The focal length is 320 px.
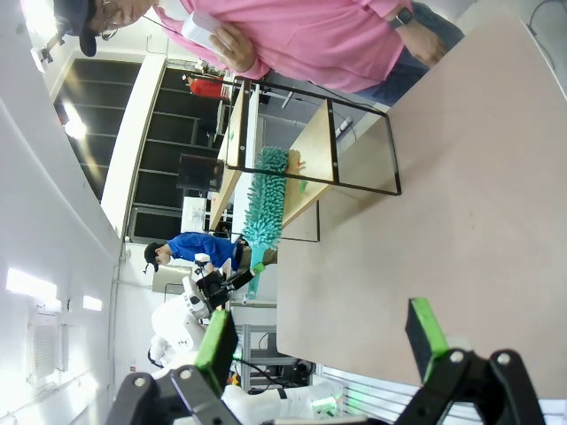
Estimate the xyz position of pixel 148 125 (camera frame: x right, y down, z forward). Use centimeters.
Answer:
(-248.6, -186.0, 566.8)

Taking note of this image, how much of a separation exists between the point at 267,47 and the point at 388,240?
52.3 cm

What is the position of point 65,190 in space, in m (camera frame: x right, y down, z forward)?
(-2.068, -0.307, 2.658)

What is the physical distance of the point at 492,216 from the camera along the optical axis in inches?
16.05

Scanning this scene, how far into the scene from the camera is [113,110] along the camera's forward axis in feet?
17.959

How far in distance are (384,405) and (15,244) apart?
2473mm

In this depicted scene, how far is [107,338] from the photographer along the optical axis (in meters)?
4.385

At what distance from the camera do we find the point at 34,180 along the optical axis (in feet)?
6.578

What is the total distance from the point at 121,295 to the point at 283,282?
15.135ft

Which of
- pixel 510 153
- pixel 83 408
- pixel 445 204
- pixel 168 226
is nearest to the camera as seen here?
pixel 510 153

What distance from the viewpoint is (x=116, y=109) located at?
549.3cm

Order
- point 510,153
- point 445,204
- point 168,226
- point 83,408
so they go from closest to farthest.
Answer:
point 510,153
point 445,204
point 83,408
point 168,226

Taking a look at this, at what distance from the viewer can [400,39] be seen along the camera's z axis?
25.49 inches

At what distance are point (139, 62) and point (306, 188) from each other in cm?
675.9

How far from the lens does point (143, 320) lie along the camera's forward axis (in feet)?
15.734

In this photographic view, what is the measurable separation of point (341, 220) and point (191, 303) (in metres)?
0.440

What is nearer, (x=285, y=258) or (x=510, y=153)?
(x=510, y=153)

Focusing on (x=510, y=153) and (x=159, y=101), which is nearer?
(x=510, y=153)

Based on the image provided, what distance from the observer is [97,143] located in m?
5.300

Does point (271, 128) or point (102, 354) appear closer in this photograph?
point (271, 128)

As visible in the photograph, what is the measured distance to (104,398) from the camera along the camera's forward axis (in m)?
3.761

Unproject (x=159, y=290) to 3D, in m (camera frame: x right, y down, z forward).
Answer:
(-1.866, 1.072, 4.755)

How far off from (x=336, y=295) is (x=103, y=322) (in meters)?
4.595
